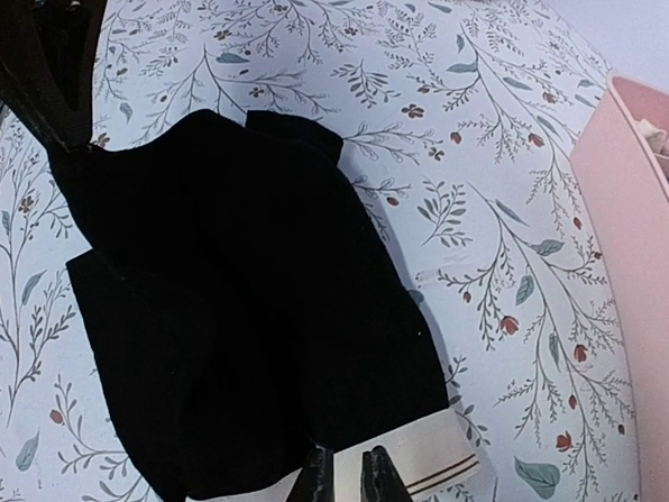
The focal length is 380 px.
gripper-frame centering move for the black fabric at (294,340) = left 0.024 metres / down 0.022 metres
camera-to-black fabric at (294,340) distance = 0.180 metres
